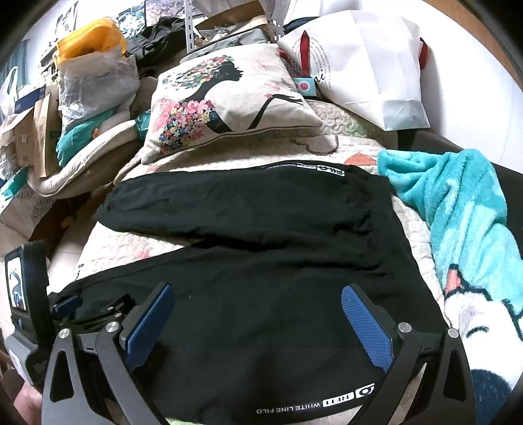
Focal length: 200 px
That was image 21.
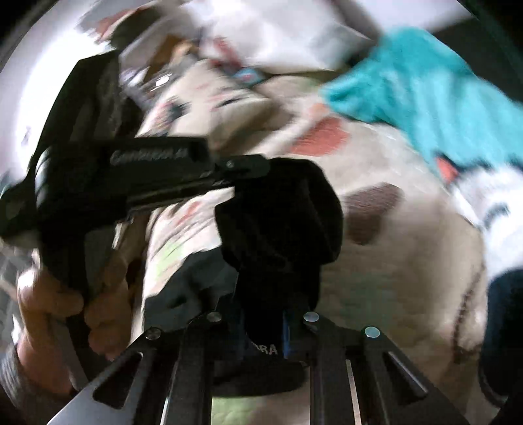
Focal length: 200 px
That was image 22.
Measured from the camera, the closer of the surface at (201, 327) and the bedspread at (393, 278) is the surface at (201, 327).
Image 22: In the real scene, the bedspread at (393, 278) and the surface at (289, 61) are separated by 0.507 meters, point to point.
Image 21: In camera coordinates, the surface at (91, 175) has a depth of 0.421 meters.
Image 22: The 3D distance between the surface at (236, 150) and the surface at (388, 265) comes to 0.411 meters.
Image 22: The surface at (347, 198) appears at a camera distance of 0.221 meters.
